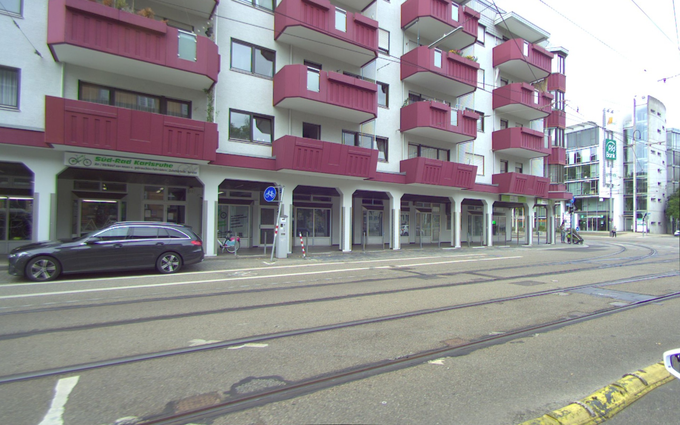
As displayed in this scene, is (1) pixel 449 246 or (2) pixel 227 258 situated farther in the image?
(1) pixel 449 246

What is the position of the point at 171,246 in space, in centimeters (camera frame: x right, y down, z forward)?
(-507, 88, 1032)

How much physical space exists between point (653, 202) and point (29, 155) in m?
89.3

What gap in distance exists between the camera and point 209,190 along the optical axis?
13.6 meters

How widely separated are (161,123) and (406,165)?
11579mm

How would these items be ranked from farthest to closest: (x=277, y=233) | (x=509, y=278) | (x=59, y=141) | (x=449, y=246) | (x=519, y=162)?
1. (x=519, y=162)
2. (x=449, y=246)
3. (x=277, y=233)
4. (x=59, y=141)
5. (x=509, y=278)

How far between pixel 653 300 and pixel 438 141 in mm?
15243

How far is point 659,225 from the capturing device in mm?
69554

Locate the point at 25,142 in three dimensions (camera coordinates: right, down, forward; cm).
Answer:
(-940, -207, 1034)

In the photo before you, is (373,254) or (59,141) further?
(373,254)

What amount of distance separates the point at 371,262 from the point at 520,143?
1540 centimetres

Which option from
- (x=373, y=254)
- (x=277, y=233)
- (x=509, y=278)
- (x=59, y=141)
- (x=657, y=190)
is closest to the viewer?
(x=509, y=278)

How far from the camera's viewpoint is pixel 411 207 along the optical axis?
24.9 meters

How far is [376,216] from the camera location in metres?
22.8

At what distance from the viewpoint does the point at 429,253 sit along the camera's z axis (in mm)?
16828

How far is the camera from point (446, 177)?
758 inches

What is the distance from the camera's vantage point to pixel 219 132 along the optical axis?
45.3 ft

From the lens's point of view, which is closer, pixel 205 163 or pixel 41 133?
pixel 41 133

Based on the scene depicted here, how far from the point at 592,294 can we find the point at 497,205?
2603cm

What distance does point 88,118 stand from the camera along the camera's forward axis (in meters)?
10.4

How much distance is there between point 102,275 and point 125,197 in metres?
7.17

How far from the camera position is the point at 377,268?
1090 cm

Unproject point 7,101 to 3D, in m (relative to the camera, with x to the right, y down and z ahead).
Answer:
(-10.37, -3.36, 10.78)
